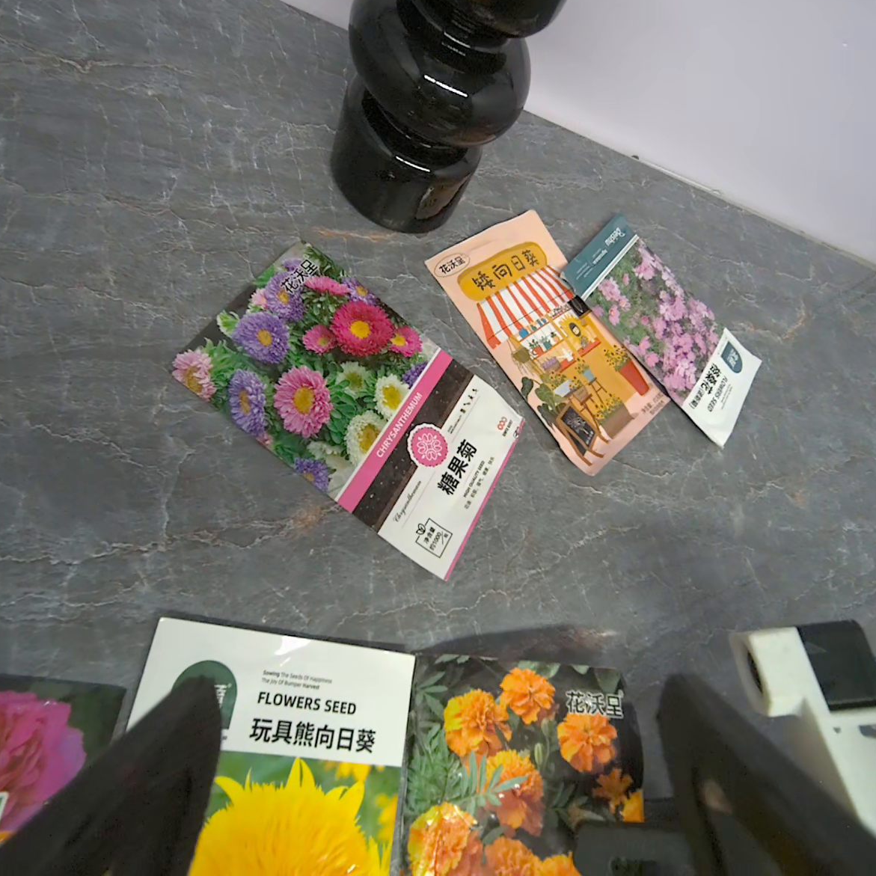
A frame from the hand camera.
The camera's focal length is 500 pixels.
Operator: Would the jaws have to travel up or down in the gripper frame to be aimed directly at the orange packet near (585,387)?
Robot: down
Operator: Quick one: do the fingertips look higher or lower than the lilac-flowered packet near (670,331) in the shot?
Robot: lower
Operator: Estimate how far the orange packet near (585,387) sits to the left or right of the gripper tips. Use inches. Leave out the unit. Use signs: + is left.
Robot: -4.2
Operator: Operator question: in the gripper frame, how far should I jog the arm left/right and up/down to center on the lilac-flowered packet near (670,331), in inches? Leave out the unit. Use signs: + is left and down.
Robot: (-7.5, 1.3)
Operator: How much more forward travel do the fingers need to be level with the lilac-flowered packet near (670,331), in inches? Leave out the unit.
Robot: 12.8
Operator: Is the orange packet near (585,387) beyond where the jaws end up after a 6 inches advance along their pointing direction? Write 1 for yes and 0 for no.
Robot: 1
